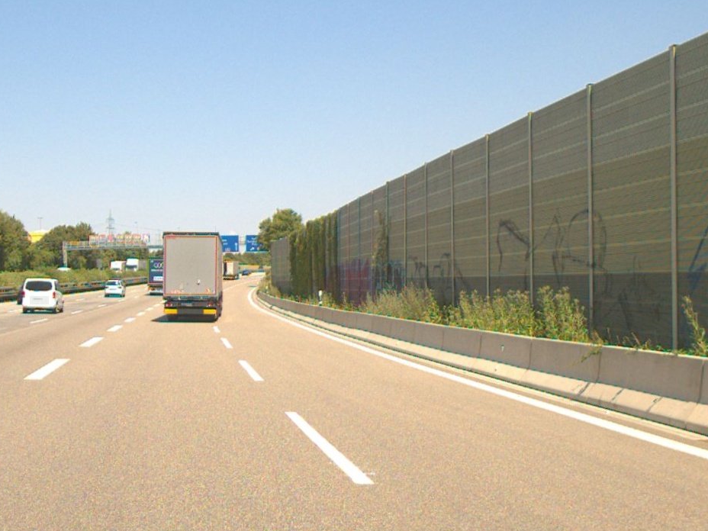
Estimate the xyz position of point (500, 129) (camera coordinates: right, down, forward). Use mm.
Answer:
(3669, -3268, 31577)

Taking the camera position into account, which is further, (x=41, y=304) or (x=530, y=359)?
(x=41, y=304)

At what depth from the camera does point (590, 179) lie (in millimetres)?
24951

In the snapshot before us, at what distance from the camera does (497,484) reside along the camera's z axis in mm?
10201

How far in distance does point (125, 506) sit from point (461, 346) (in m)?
19.3

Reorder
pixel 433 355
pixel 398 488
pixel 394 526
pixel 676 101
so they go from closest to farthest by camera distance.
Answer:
pixel 394 526, pixel 398 488, pixel 676 101, pixel 433 355

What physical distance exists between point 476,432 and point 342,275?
4895cm

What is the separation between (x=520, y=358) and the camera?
23043 mm

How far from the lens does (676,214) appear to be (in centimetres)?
2088

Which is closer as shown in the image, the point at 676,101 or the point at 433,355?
the point at 676,101

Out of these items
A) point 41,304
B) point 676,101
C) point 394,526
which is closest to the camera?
point 394,526

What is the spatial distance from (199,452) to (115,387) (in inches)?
303

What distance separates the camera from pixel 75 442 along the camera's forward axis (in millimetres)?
12375

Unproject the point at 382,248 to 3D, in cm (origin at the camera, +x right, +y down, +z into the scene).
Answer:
(109, -62, 4854)

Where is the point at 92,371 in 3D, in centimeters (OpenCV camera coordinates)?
(-497, 191, 2308)

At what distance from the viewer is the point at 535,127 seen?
28.6 meters

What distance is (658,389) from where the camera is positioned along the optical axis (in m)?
16.7

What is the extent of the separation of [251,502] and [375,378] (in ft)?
44.9

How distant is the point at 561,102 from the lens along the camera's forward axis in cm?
2661

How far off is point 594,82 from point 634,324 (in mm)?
4871

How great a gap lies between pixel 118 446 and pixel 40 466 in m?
1.54

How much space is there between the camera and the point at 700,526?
8.57 meters
